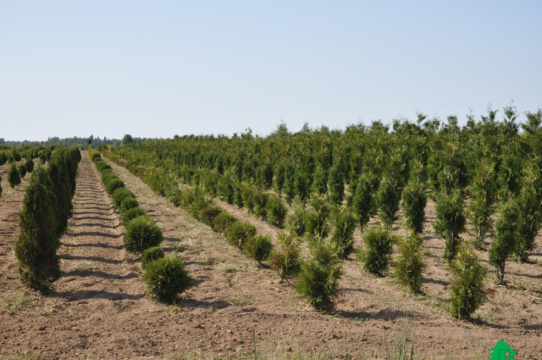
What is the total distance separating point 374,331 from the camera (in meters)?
6.50

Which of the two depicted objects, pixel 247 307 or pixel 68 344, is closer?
pixel 68 344

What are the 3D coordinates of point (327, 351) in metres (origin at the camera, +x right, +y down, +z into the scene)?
(0.86, 2.61, 5.74)

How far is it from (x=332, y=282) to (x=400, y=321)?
4.62 feet

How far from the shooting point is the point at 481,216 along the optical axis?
11508 millimetres

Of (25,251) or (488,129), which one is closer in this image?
(25,251)

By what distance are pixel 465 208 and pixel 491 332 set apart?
6.69 meters

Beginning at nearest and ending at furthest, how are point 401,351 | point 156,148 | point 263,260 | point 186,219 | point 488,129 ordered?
point 401,351, point 263,260, point 186,219, point 488,129, point 156,148

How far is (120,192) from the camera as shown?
1750 cm

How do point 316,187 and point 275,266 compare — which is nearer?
point 275,266

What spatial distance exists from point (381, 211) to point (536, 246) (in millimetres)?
4816

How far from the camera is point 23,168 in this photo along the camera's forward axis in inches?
1205

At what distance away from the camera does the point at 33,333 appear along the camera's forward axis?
241 inches

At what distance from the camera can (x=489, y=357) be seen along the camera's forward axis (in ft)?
18.4

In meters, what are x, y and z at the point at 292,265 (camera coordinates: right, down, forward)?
(0.52, 2.08, 9.22)

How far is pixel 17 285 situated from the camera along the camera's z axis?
8.54 metres

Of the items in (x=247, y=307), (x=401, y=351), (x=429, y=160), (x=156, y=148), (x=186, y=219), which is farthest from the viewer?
(x=156, y=148)

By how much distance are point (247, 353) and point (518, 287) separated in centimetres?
735

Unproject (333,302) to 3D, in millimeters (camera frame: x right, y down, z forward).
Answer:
(1266, 2482, 7632)

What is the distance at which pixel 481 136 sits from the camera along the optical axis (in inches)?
1107

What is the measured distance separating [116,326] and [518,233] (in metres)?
9.58

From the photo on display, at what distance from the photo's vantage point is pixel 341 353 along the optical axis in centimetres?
571

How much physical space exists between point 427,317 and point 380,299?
1188 mm
